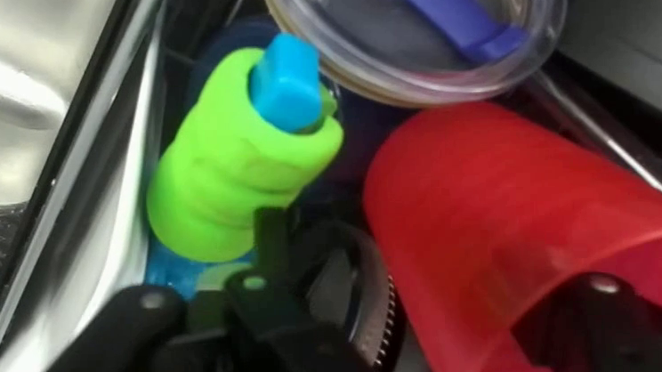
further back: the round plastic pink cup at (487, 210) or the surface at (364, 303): The surface at (364, 303).
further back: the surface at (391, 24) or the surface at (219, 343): The surface at (391, 24).
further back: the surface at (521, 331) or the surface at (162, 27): The surface at (162, 27).
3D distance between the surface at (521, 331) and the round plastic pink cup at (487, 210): 3.0 centimeters.
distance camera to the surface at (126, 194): 15.6 centimeters.
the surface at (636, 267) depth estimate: 15.9 centimeters.
